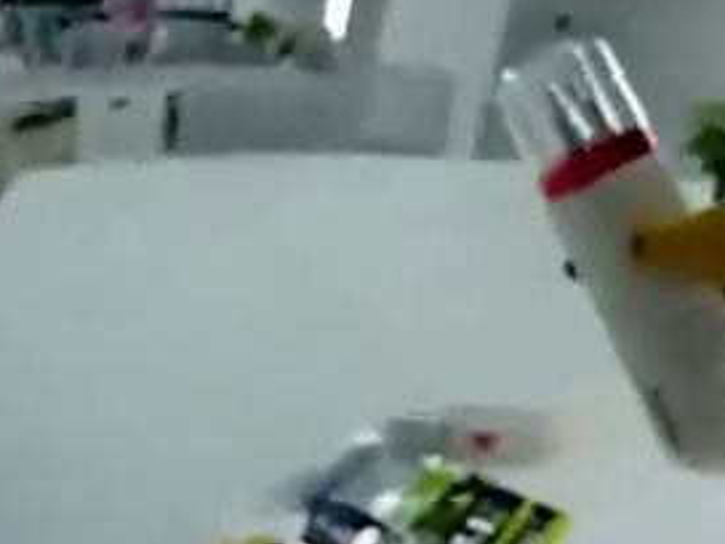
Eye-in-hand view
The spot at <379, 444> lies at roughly 0.391 metres from the camera.
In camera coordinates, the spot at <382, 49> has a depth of 2.633 metres.
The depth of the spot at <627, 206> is 0.173 metres.
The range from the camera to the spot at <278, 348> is 0.501 metres.
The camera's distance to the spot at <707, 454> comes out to 0.181 metres.
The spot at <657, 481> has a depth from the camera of 0.354 metres.
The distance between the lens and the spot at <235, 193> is 0.903 metres.
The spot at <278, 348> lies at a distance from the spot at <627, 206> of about 0.378 metres.
